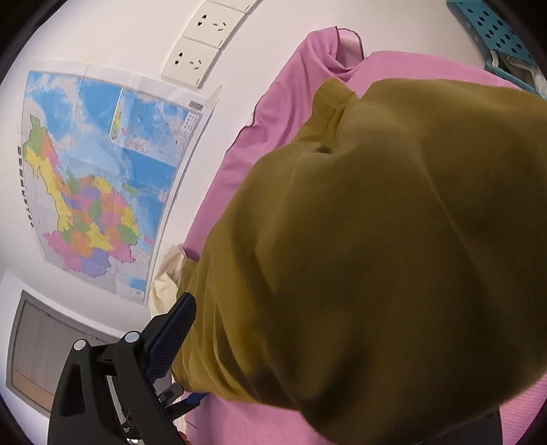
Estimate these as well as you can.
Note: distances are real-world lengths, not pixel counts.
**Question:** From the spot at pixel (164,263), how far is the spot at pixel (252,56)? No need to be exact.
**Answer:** 494 mm.

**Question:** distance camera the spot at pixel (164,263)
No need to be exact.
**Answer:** 475 mm.

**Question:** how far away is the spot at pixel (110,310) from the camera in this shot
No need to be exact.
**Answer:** 877 mm.

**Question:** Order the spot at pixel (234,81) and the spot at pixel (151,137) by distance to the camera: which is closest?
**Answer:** The spot at pixel (234,81).

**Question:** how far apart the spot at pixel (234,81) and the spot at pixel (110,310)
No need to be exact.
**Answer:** 1270 mm.

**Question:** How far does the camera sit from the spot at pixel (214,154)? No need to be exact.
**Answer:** 401 mm.

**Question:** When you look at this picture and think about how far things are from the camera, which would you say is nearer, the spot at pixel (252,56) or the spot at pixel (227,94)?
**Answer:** The spot at pixel (252,56).

